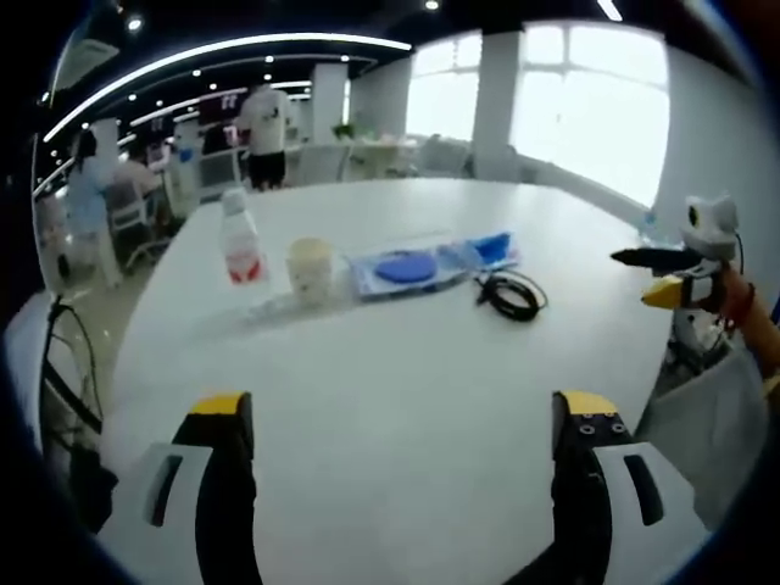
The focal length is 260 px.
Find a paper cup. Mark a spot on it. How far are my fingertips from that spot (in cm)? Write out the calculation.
Where the fingertips would meet: pixel (395, 385), depth: about 12.4 cm
Paper cup: pixel (310, 268), depth: about 31.6 cm
Ahead = object depth - fingertip depth = 31.6 - 12.4 = 19.2 cm
Right of the fingertips: about -11.2 cm
Down from the fingertips: about -7.2 cm
Straight-line distance = sqrt(ahead^2 + right^2 + down^2) = sqrt(19.2^2 + (-11.2)^2 + (-7.2)^2) = 23.4 cm
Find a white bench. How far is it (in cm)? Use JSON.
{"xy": [402, 402], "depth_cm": 24.3}
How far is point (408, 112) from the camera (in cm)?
383.3
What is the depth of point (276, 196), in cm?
82.7
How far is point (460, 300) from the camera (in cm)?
39.4
